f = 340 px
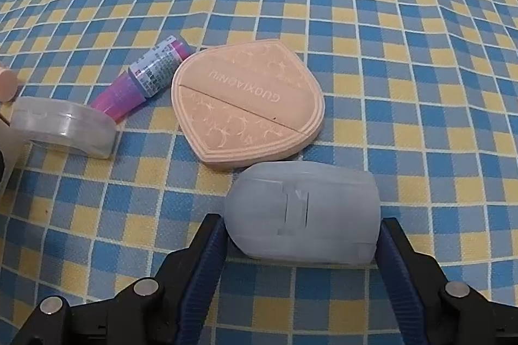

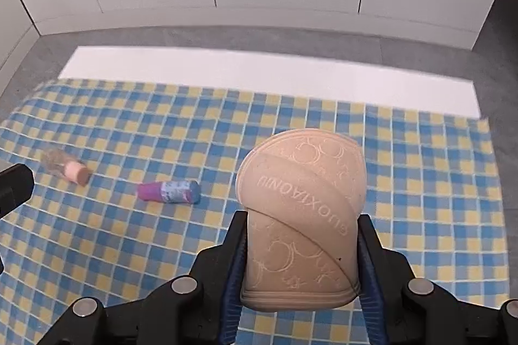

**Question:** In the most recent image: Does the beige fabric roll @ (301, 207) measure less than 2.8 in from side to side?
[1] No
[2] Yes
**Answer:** 2

